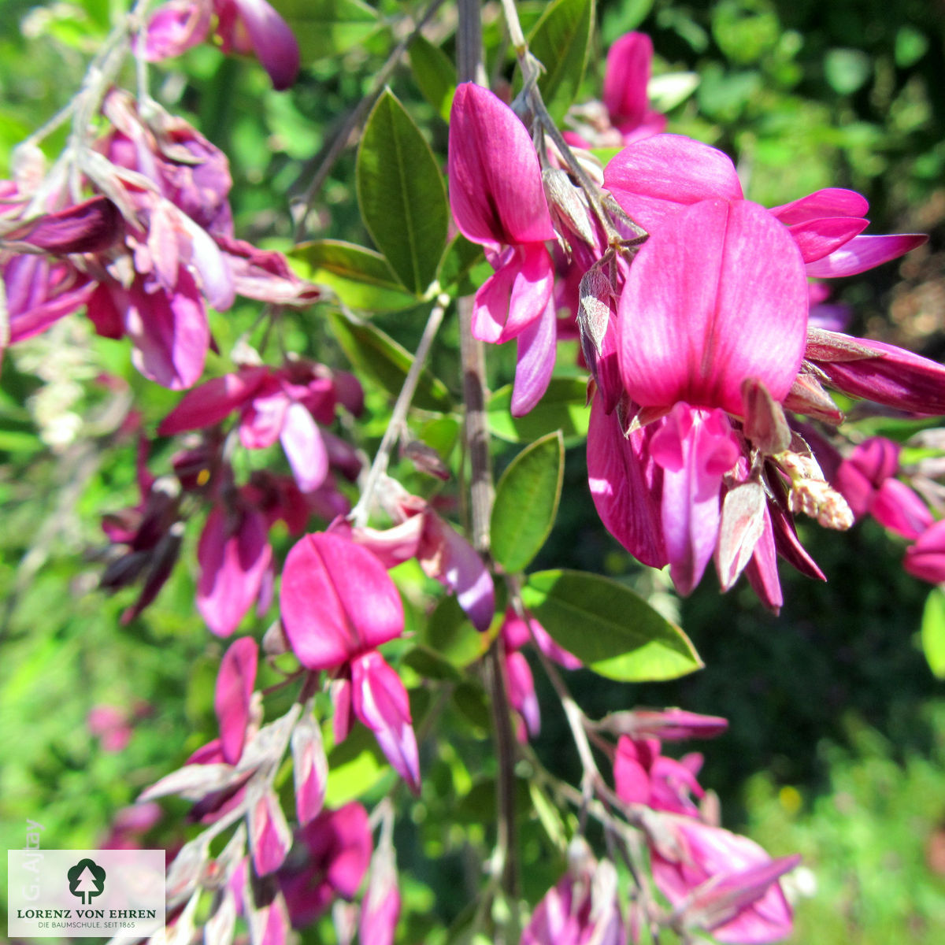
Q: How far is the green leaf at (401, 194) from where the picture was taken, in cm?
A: Depth: 5.5 centimetres.
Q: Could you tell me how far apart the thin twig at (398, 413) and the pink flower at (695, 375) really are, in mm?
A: Estimated: 19 millimetres.
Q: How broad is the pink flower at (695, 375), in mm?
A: My estimate is 7 millimetres.
